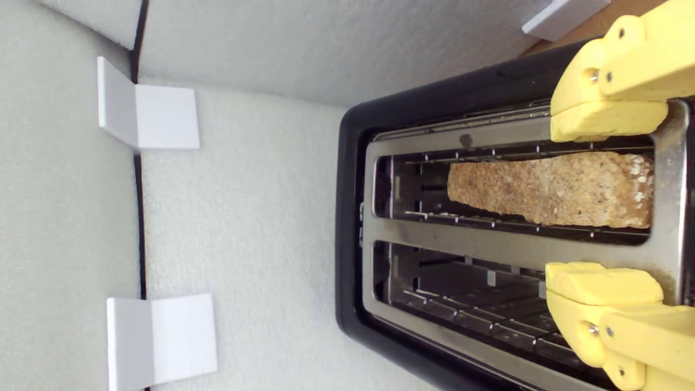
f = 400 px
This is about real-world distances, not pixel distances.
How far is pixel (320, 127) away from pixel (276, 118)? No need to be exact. Just about 0.06 m.
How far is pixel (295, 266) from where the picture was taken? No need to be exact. I'd say 0.46 m.
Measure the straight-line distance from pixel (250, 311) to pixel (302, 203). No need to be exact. Roughly 0.14 m.
